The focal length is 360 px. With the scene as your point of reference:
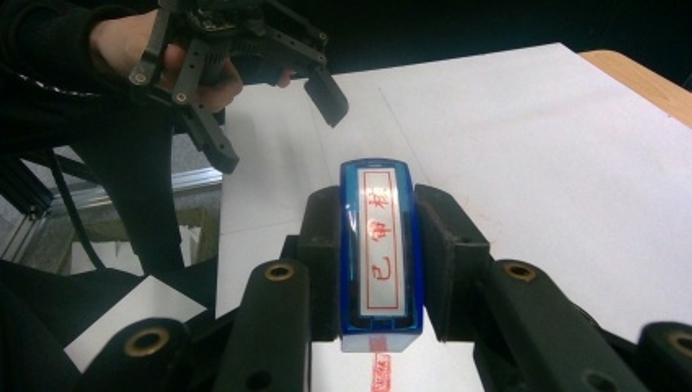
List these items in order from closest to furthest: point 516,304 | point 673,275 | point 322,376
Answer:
point 516,304 → point 322,376 → point 673,275

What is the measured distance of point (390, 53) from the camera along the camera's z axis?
2.112 feet

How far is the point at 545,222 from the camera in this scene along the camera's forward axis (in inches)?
11.85

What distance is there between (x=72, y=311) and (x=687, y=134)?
0.608m

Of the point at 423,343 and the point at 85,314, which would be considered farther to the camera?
the point at 85,314

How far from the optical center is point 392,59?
25.69 inches

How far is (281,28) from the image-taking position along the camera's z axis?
25.0 centimetres

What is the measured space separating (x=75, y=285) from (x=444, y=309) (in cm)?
34.8

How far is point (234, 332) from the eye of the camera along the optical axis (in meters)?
0.055

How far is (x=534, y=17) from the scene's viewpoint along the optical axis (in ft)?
2.254

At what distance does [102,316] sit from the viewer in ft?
0.915

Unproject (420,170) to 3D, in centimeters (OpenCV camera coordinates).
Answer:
(7.6, -2.6, 35.4)

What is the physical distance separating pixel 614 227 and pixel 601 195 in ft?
0.127

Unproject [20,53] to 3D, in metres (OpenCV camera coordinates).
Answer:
(-0.229, -0.101, 0.249)

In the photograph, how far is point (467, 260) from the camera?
74 millimetres

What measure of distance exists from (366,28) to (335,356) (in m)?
0.536

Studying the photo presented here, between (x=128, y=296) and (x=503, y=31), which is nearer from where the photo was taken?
(x=128, y=296)

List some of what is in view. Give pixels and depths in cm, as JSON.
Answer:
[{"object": "stamp", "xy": [381, 252], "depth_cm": 8.5}]
